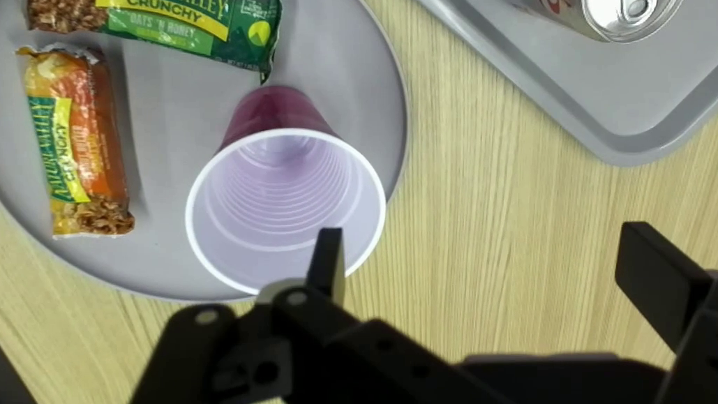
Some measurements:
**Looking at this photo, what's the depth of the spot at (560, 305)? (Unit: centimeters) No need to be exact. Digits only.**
47

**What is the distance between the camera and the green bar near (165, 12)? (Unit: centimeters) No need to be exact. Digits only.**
27

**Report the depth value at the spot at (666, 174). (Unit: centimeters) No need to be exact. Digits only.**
41

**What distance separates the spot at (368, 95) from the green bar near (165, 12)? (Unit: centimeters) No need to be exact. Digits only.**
13

